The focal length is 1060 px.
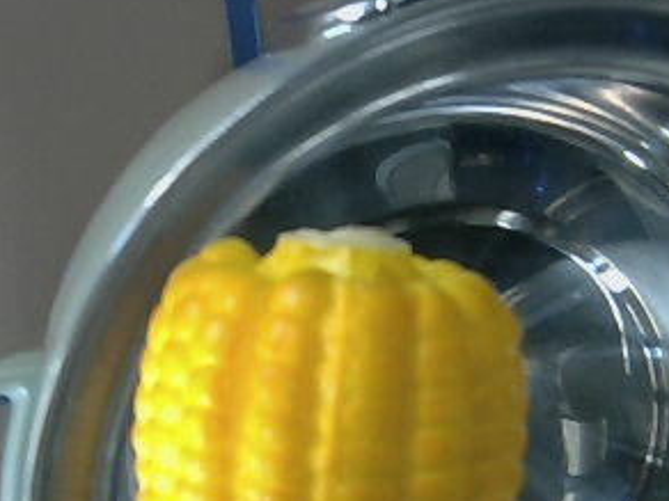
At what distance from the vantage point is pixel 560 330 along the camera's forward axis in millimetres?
333

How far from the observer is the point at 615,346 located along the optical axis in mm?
333

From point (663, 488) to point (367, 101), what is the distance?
0.176 meters

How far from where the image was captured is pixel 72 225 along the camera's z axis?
337mm

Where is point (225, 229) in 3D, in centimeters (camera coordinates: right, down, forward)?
(-2.3, -0.4, 22.2)

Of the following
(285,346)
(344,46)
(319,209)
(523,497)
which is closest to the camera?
(285,346)

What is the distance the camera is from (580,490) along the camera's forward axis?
339 mm

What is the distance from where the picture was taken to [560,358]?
1.100 ft

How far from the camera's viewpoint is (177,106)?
0.339 metres

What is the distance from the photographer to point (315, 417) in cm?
12.8

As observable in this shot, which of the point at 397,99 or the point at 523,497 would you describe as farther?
the point at 523,497

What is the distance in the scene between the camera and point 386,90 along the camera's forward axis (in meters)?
0.223

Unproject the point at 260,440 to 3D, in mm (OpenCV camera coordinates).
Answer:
(-9, 23, 129)

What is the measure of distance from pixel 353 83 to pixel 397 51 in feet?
0.036

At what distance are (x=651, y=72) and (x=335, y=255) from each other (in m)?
0.131

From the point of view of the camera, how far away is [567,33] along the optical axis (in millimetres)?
229

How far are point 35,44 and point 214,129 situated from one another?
143 mm

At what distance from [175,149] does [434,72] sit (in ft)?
0.185

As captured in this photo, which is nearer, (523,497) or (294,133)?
(294,133)

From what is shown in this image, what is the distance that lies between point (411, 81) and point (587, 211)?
109 mm

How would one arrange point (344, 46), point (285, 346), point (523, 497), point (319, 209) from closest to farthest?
point (285, 346), point (344, 46), point (319, 209), point (523, 497)

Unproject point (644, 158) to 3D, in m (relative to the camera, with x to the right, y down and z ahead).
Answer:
(0.082, -0.024, 0.293)
